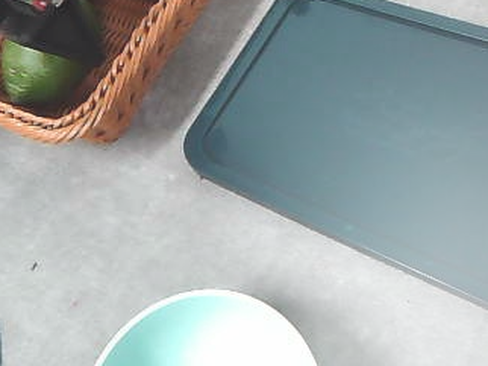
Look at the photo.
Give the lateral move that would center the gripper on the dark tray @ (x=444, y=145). right by 11.3 cm
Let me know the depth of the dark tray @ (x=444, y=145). 40.2 cm
